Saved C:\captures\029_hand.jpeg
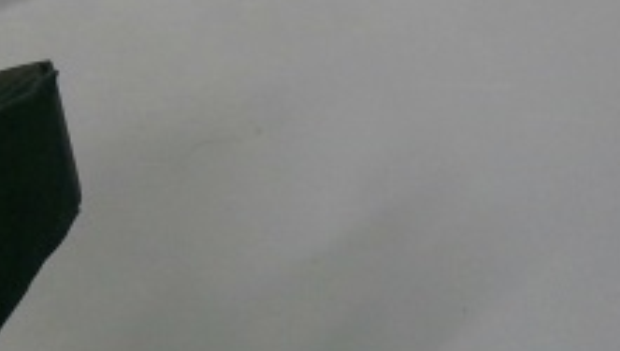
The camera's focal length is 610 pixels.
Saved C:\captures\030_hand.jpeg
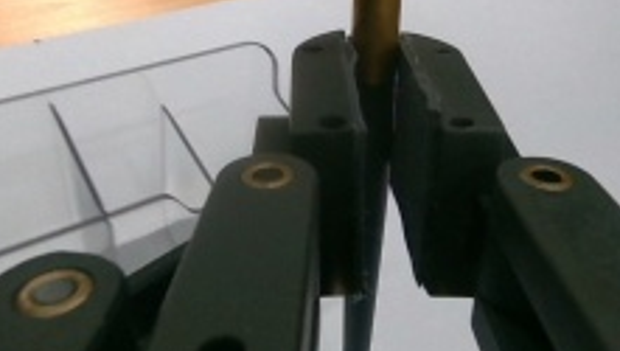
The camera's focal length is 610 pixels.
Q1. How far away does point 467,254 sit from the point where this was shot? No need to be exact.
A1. Roughly 88mm

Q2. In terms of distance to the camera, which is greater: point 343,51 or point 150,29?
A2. Point 150,29

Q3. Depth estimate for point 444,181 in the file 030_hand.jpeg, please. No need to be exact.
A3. Roughly 84mm

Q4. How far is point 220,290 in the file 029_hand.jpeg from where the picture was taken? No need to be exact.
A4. Roughly 177mm

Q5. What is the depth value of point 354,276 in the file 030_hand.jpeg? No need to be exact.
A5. Roughly 88mm

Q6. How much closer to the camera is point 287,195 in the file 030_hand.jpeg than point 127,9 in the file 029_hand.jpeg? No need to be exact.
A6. 162mm

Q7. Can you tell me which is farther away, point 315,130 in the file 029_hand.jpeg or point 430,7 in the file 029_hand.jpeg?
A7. Point 430,7 in the file 029_hand.jpeg

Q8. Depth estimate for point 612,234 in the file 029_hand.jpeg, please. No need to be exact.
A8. Roughly 194mm

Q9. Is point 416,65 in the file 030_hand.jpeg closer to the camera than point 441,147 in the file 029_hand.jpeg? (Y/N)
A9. Y

